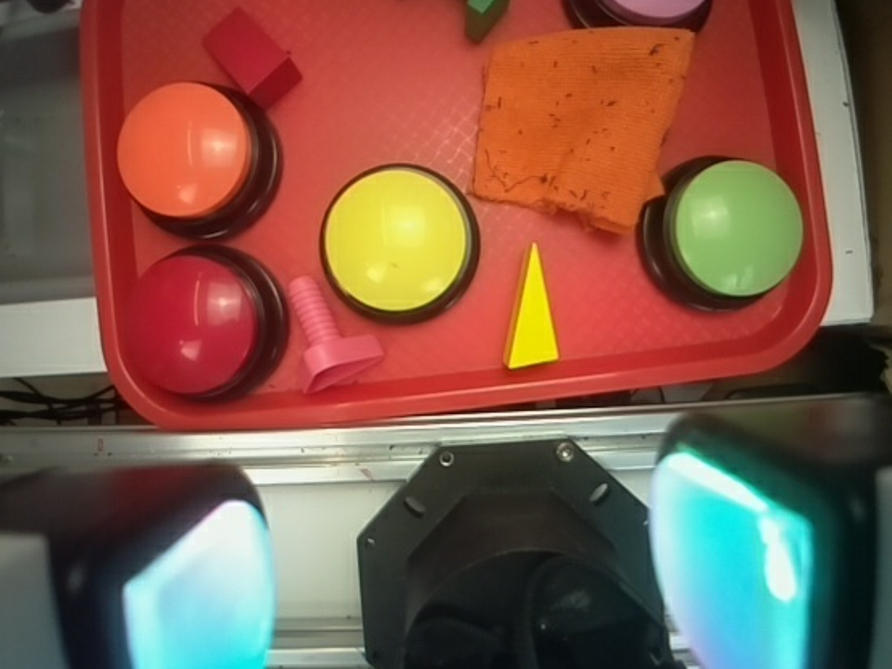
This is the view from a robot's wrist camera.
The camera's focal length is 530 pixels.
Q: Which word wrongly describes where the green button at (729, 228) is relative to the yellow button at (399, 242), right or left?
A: left
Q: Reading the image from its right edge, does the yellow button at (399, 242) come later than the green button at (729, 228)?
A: yes
